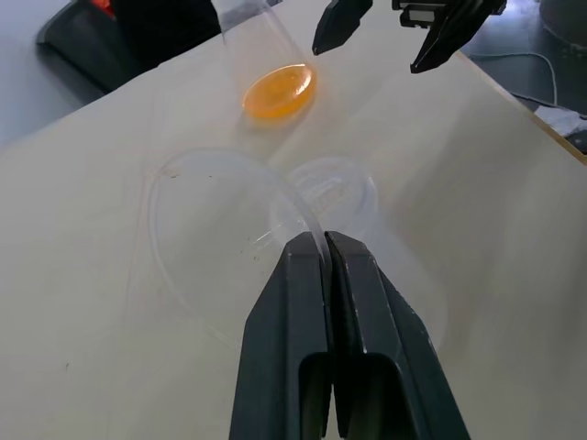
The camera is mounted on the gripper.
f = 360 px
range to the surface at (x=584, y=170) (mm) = 243
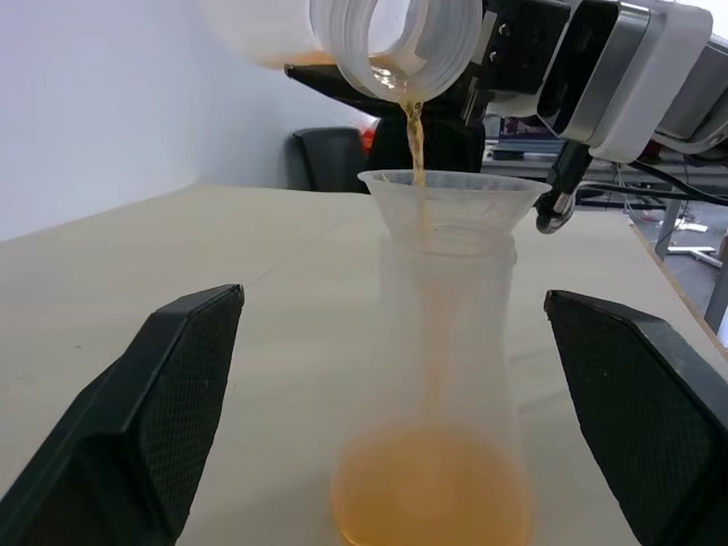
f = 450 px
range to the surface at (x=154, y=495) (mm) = 62
